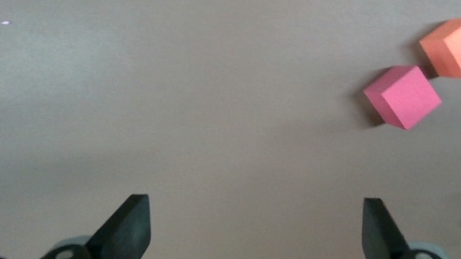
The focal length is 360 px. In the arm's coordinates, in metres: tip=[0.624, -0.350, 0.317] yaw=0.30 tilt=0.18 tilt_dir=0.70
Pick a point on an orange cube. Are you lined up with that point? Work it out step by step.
Orange cube: at (459, 47)
Going straight down, the gripper lands at: (233, 121)
Offset right in the image ≈ 0.291 m
Offset up in the image ≈ 0.092 m
Image right, in the arm's axes = (cos(yaw), sin(yaw)) = (cos(0.30), sin(0.30)) = (0.955, 0.296)
Image up, in the arm's axes = (-sin(yaw), cos(yaw)) = (-0.296, 0.955)
Move = offset right · image right + offset up · image up = 0.291 · (0.955, 0.296) + 0.092 · (-0.296, 0.955) = (0.251, 0.174) m
Target = tip + move = (0.624, -0.350) + (0.251, 0.174) = (0.875, -0.176) m
Distance to move = √(0.251² + 0.174²) = 0.305 m
Lined up (within 0.02 m)? 0.305 ≥ 0.02, so no
